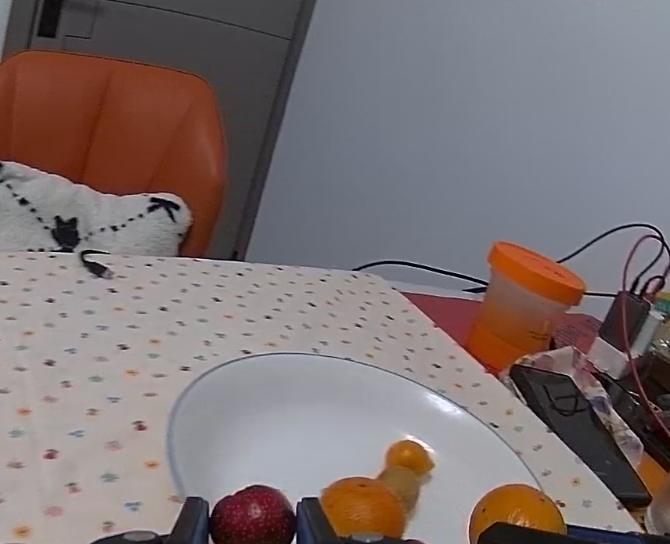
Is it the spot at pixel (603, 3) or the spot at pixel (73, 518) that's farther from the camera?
The spot at pixel (603, 3)
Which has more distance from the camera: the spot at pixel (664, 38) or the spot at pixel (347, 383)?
The spot at pixel (664, 38)
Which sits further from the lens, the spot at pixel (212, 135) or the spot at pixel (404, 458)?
The spot at pixel (212, 135)
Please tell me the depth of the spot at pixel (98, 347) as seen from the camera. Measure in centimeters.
36.1 centimeters
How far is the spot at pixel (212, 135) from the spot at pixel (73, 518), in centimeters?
73.2 centimeters
